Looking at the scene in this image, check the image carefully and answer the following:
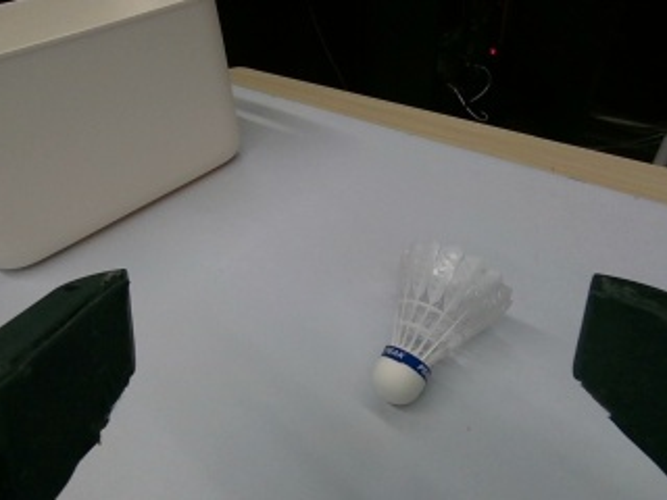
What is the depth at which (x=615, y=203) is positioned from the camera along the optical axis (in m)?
0.339

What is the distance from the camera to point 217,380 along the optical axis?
24.7 cm

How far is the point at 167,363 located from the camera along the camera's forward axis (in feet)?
0.845

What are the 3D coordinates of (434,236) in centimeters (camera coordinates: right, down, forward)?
(7.1, -1.0, 32.7)

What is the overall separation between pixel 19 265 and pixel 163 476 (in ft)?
0.699

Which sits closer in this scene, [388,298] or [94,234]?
[388,298]

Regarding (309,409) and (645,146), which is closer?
(309,409)

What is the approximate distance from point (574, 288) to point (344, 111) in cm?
34.8

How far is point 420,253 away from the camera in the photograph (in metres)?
0.240

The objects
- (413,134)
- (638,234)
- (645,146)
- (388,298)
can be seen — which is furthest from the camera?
(645,146)

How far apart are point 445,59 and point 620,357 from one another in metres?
1.557

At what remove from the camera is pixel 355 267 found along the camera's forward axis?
1.012 ft

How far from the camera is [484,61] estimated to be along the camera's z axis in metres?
1.658

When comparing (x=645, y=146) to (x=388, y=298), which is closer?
(x=388, y=298)

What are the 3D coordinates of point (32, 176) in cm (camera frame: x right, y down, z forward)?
(-20.7, -5.1, 29.8)

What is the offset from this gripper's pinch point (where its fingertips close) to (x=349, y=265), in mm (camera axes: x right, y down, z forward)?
(8, 4, 197)

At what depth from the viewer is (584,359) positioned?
0.084 meters

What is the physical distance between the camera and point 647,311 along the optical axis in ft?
0.234

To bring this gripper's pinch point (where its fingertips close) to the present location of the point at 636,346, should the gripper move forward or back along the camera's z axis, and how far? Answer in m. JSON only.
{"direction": "back", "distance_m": 0.039}

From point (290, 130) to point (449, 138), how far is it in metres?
0.163

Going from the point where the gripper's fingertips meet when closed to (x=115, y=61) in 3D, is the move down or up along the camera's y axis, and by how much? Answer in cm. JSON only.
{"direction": "up", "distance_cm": 13.8}

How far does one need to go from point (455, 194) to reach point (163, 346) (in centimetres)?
24.2

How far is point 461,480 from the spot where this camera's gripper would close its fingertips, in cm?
13.8

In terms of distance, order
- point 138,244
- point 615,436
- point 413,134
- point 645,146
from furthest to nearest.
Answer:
point 645,146 → point 413,134 → point 138,244 → point 615,436

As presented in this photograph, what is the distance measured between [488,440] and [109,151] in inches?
12.28

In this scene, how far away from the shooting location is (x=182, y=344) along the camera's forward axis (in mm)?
268

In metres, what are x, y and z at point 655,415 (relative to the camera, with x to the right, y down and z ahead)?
(0.049, 0.025, 0.072)
